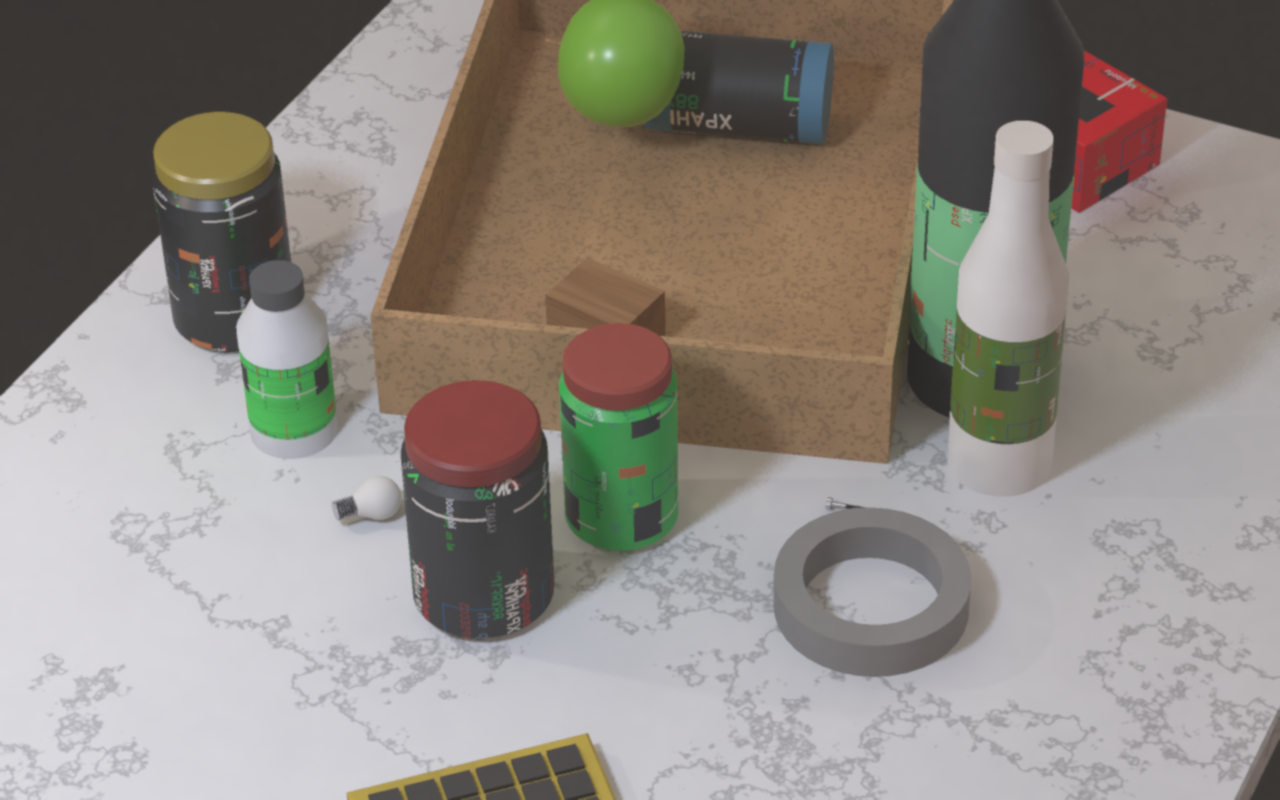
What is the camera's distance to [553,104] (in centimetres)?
211.0

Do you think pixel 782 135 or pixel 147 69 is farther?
pixel 147 69

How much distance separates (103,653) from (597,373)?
0.309 meters

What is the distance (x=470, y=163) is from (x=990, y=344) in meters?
0.440

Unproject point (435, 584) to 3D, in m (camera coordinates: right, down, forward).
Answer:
(-0.110, 0.099, 1.721)

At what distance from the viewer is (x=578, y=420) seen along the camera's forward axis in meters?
1.734

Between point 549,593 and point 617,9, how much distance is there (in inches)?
16.23

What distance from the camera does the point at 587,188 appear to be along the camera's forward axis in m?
2.041

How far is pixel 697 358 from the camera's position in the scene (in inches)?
71.54

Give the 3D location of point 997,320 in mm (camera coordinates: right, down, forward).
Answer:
(194, -43, 1740)

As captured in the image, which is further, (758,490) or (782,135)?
(782,135)

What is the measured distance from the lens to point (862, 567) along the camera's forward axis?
1.782 meters

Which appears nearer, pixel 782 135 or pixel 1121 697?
pixel 1121 697

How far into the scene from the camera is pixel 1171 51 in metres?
3.420

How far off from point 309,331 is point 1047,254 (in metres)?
0.416

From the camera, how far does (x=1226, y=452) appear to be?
6.064 ft

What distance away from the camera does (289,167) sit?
2.068m
